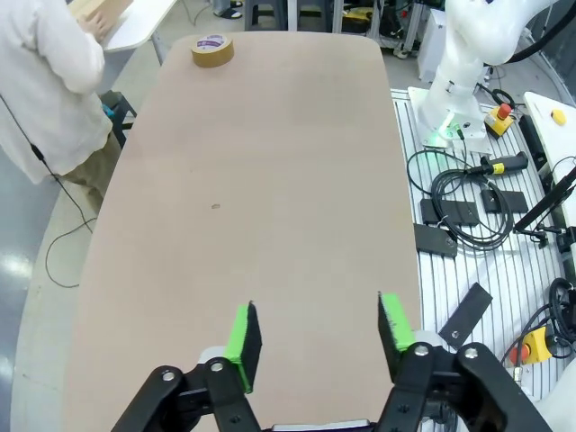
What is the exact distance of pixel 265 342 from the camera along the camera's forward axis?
1.544 feet

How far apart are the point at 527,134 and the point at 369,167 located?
1125mm

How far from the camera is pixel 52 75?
572 mm

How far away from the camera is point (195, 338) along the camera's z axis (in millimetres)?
473

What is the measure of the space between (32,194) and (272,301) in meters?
2.058

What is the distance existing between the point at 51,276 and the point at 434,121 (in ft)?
6.225

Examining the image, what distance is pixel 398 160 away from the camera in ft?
2.038

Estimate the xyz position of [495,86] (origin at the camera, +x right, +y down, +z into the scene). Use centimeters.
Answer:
(168.2, -106.8, 208.8)

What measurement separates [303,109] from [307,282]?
38.2 cm

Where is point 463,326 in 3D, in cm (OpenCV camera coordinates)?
(37.6, 22.6, 59.4)

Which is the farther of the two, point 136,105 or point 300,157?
point 136,105

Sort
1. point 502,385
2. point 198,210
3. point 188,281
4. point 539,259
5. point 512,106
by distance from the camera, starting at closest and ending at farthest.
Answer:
point 502,385 → point 188,281 → point 198,210 → point 539,259 → point 512,106

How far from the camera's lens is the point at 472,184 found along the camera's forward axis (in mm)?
766

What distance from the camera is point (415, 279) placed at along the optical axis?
0.511m

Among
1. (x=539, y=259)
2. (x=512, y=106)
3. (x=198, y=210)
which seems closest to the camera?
(x=198, y=210)

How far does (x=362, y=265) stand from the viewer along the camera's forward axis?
524 mm

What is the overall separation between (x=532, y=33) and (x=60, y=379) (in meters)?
5.122

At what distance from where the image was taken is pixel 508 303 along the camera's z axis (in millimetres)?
621

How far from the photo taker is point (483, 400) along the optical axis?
0.241ft

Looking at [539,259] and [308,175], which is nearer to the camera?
[308,175]

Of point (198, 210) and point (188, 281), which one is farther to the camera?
point (198, 210)

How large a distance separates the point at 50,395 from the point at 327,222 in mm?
1630

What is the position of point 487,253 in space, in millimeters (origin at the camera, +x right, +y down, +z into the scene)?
(484, 81, 680)
